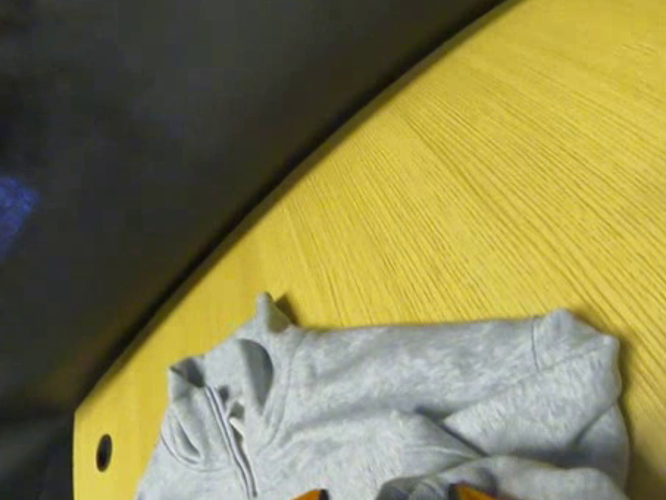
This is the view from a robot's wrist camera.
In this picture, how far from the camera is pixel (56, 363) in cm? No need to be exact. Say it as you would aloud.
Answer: Forty-eight centimetres
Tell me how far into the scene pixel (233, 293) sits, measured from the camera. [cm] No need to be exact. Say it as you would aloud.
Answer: Forty-five centimetres
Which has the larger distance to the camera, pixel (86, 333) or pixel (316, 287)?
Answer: Pixel (86, 333)
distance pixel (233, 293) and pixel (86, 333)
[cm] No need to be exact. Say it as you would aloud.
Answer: Nineteen centimetres
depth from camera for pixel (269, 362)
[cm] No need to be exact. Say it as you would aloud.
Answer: Thirty-three centimetres
